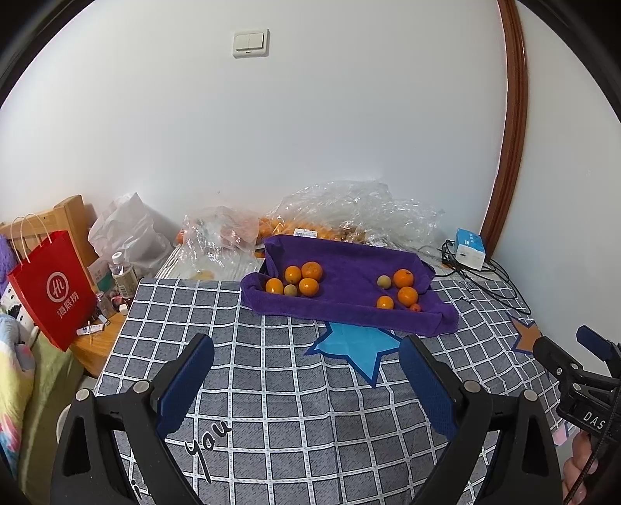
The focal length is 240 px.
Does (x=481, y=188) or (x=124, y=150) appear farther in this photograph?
(x=481, y=188)

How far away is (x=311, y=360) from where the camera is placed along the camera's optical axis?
0.316 meters

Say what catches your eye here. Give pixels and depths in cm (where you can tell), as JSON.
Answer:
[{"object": "blue-white box", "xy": [470, 248], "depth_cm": 53.9}, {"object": "purple towel", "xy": [341, 279], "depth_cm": 47.0}, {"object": "red paper bag", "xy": [50, 287]}]

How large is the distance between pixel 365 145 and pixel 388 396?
1.860 ft

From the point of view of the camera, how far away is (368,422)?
0.242m

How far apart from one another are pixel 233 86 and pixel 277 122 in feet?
0.526

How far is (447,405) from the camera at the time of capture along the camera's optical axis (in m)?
0.061

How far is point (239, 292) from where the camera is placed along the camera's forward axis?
41.9 centimetres

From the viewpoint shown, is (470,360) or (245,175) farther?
(245,175)

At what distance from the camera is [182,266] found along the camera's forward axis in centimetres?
43.2

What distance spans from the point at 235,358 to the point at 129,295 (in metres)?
0.379

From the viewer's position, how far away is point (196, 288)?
1.334ft

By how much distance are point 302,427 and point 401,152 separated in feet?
2.134

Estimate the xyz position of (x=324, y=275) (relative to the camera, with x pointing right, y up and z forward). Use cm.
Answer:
(3.5, -1.2, 47.6)

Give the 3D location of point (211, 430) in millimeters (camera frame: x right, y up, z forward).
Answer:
(-111, -188, 215)

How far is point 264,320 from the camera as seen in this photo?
37.6 cm

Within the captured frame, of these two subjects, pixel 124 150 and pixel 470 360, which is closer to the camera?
pixel 470 360

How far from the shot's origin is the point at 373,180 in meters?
0.602
